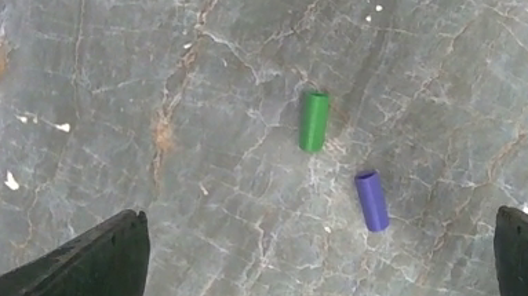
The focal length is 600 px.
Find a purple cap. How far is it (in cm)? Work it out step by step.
Location: (367, 181)
Endpoints: (365, 171), (380, 230)
Span in the image = √((380 - 365)² + (230 - 171)²) = 61 px
True span ≈ 3.3 cm
Distance = focal length · true span / span in the image = 600 · 3.3 / 61 = 32.5 cm
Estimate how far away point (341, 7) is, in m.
0.305
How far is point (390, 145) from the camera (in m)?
0.317
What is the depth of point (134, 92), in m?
0.324
